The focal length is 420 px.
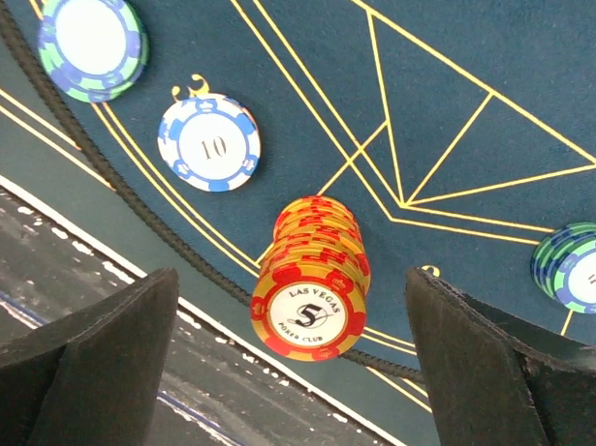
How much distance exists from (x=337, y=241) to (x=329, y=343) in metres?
0.04

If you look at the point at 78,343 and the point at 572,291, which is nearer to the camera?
the point at 78,343

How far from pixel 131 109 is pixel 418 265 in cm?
15.3

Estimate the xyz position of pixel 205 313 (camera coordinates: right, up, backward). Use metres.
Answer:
(-0.052, -0.051, -0.236)

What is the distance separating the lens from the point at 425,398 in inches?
9.80

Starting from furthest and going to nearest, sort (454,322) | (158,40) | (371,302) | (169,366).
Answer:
(169,366) → (371,302) → (158,40) → (454,322)

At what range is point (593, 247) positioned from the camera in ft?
0.60

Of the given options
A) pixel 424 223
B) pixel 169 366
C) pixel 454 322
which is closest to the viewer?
pixel 454 322

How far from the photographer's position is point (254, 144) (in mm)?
176

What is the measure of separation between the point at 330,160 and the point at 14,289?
0.644 feet

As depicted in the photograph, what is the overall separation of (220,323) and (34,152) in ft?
0.43

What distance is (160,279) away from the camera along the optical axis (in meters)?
0.13

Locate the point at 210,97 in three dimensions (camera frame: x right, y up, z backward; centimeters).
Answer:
(-3.6, 5.2, -17.3)

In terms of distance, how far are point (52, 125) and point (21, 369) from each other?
0.17 m

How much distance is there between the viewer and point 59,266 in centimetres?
23.0

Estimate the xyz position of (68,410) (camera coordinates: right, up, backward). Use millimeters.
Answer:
(-42, -35, -76)

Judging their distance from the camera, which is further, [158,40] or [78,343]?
[158,40]

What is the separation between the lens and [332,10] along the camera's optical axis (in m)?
0.17

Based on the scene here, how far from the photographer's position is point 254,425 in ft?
0.87

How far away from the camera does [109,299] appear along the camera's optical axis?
10.9cm

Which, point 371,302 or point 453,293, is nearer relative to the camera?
point 453,293

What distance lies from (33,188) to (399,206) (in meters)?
0.18

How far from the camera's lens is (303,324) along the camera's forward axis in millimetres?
146
